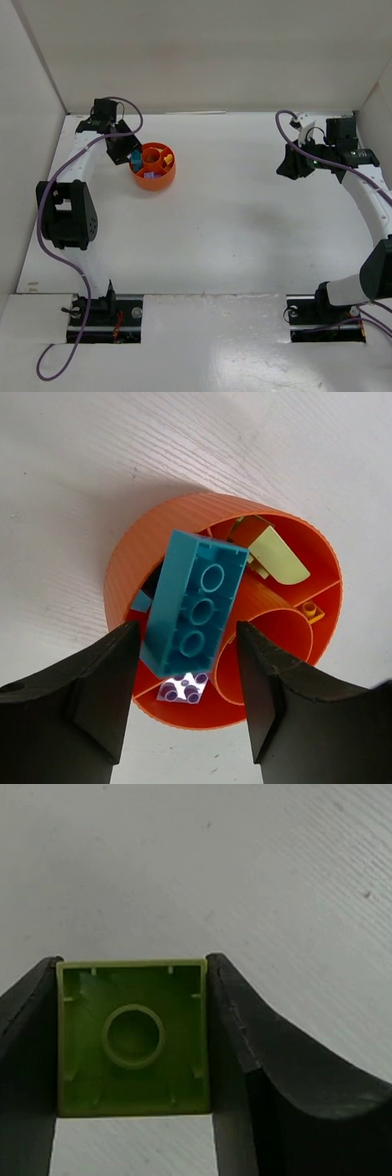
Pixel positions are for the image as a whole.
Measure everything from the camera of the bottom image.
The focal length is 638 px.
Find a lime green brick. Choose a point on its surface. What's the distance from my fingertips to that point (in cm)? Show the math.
Where the fingertips would meet: at (136, 970), depth: about 14.9 cm
Lime green brick: at (135, 1037), depth: about 13.1 cm
Forward = object depth - fingertip depth = 13.1 - 14.9 = -1.8 cm
Right of the fingertips: about 0.0 cm
Down from the fingertips: about 1.1 cm
Total distance = sqrt(forward^2 + right^2 + down^2) = sqrt((-1.8)^2 + 0.0^2 + 1.1^2) = 2.1 cm
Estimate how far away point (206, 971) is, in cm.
13.1
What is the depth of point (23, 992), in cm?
11.9
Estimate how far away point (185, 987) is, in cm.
13.4
